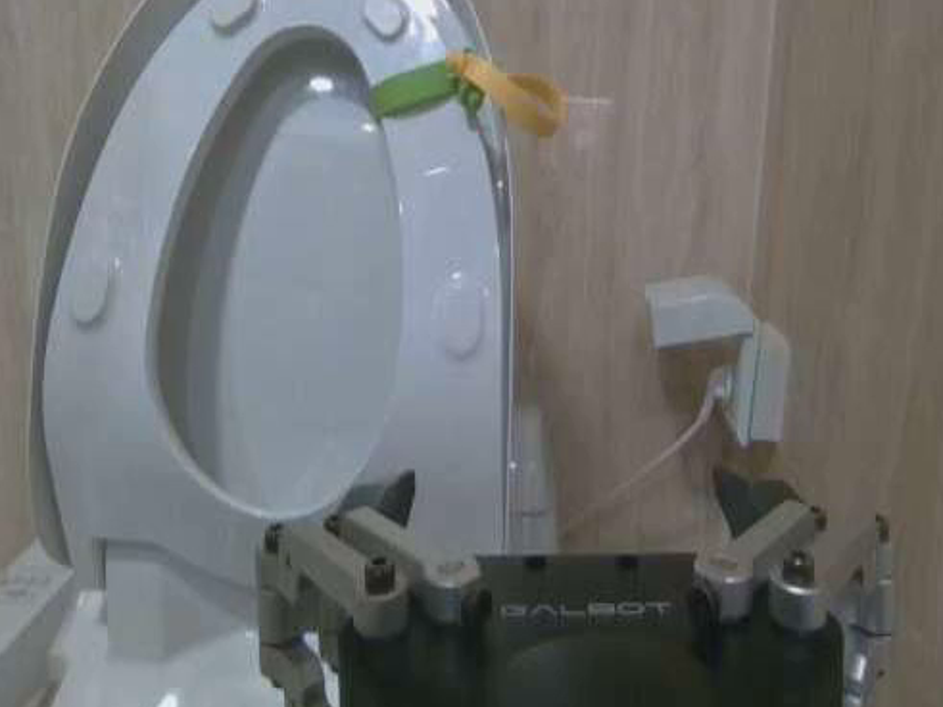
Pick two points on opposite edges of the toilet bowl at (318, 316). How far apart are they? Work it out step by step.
Physical size ≈ 38.1 cm
Opposite edges: (36, 322), (512, 312)
Size in the image = √((512 − 36)² + (322 − 312)²) = 476 px
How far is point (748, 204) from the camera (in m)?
0.814
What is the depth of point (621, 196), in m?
0.821
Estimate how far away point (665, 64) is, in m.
0.796
